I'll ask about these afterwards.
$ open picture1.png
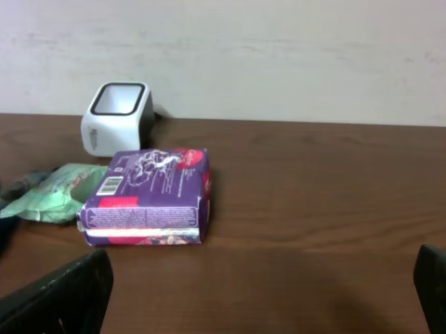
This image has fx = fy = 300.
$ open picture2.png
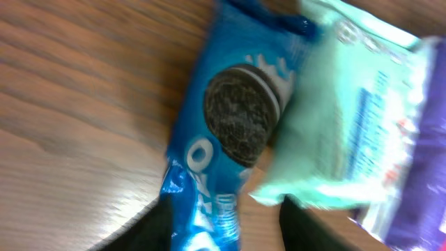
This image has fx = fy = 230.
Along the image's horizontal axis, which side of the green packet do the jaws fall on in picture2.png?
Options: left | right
left

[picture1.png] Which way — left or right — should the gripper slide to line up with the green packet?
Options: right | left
left

